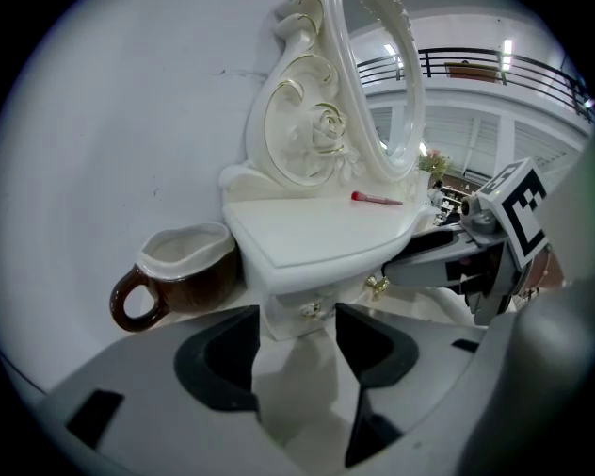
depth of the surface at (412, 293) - 16 cm.
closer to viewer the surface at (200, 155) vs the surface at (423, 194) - The surface at (200, 155).
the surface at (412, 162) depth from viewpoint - 37 cm.
